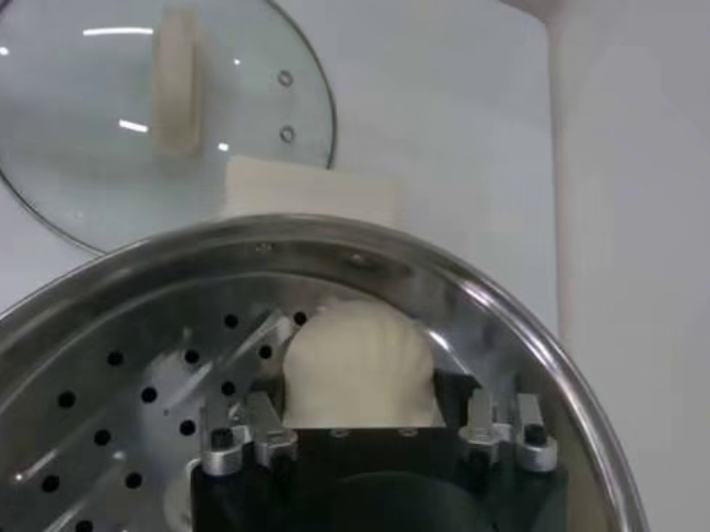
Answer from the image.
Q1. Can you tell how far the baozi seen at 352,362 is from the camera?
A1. ~233 mm

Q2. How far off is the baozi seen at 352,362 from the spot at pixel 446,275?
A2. ~62 mm

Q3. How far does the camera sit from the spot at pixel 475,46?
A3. ~550 mm

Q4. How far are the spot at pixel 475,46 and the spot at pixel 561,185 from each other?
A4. ~186 mm

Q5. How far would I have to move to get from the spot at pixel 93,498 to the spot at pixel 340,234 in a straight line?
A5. ~157 mm

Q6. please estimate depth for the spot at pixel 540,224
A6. ~522 mm

